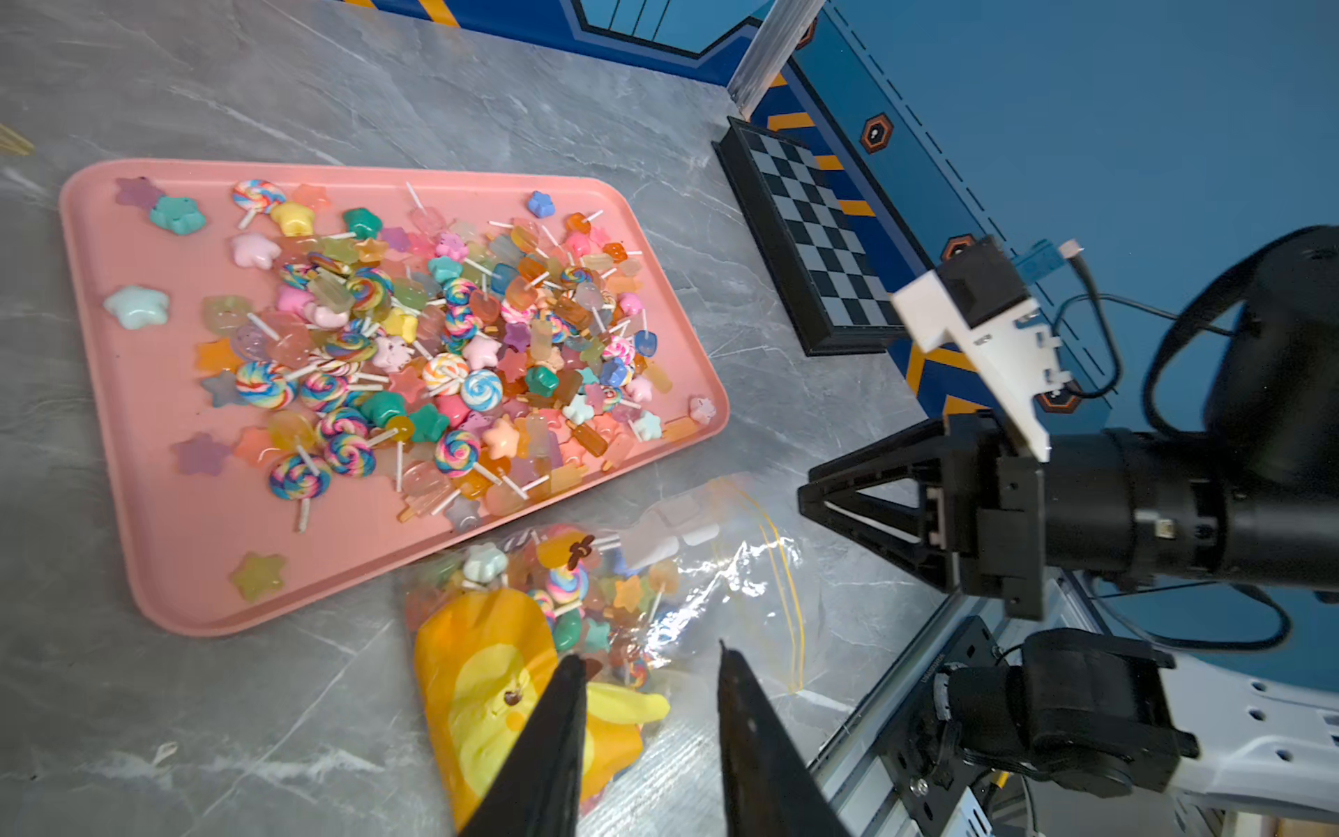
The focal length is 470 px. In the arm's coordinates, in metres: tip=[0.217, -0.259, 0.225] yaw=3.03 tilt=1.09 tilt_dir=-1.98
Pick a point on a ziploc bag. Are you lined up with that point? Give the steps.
Ziploc bag: pixel (625, 597)
Spot straight below the gripper: (483, 697)
Error right in the picture ≈ 0.057 m
Error up in the picture ≈ 0.042 m
Picture right, in the arm's axes = (cos(yaw), sin(yaw)) = (cos(3.03), sin(3.03)) = (-0.994, 0.111)
Picture up, in the arm's axes = (-sin(yaw), cos(yaw)) = (-0.111, -0.994)
Move = error right × picture right + error up × picture up = 0.057 × (-0.994, 0.111) + 0.042 × (-0.111, -0.994) = (-0.061, -0.035) m
Goal = tip + move = (0.217, -0.259) + (-0.061, -0.035) = (0.156, -0.294) m
Distance to move = √((-0.061)² + (-0.035)²) = 0.070 m
Lined up (within 0.02 m)? 0.070 ≥ 0.02, so no
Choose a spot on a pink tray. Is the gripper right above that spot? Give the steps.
Pink tray: pixel (192, 521)
Spot straight below the gripper: (483, 697)
Error right in the picture ≈ -0.142 m
Error up in the picture ≈ 0.069 m
Picture right, in the arm's axes = (cos(yaw), sin(yaw)) = (cos(3.03), sin(3.03)) = (-0.994, 0.111)
Picture up, in the arm's axes = (-sin(yaw), cos(yaw)) = (-0.111, -0.994)
Move = error right × picture right + error up × picture up = -0.142 × (-0.994, 0.111) + 0.069 × (-0.111, -0.994) = (0.133, -0.084) m
Goal = tip + move = (0.217, -0.259) + (0.133, -0.084) = (0.350, -0.343) m
Distance to move = √(0.133² + (-0.084)²) = 0.157 m
Lined up (within 0.02 m)? 0.157 ≥ 0.02, so no
